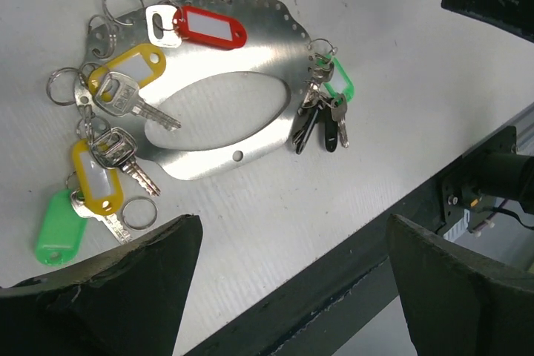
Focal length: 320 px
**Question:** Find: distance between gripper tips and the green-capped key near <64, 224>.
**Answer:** I estimate 14.2 cm.

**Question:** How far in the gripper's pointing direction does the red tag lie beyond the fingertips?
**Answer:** 12.7 cm ahead.

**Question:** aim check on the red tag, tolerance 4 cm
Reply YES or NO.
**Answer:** NO

